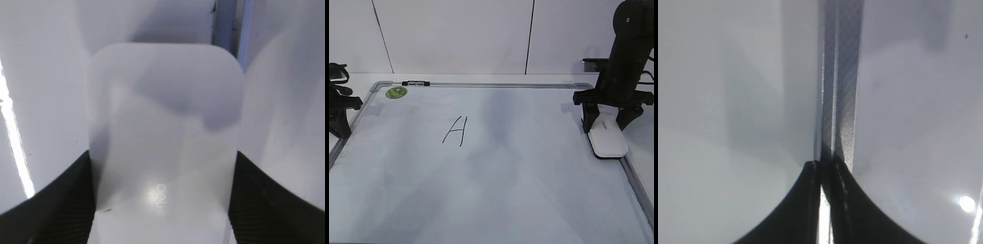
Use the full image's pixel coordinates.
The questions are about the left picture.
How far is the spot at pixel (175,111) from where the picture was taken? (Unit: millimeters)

98 mm

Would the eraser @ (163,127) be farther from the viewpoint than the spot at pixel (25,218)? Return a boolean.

True

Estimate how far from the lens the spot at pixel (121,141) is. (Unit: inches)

4.0 in

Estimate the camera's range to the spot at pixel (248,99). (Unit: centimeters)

14.8 cm

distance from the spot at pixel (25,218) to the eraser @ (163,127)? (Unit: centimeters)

5.4 cm

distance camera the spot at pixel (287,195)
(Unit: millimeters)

79 mm

